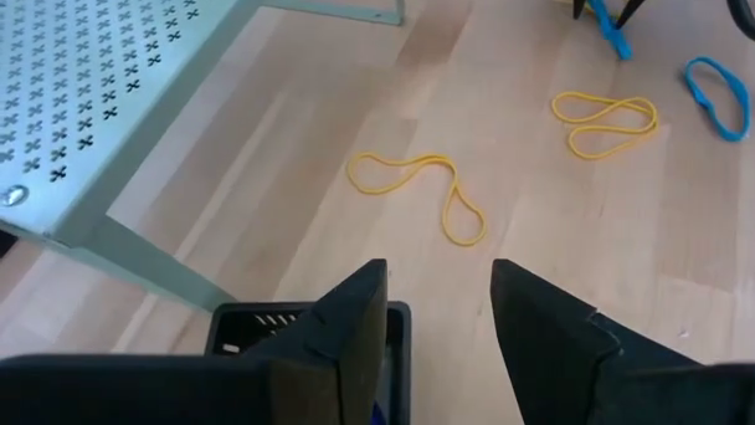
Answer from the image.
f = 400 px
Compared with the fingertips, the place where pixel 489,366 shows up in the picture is lower.
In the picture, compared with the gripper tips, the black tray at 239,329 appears lower.
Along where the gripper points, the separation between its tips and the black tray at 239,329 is 0.099 metres.
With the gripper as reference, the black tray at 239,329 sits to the left.
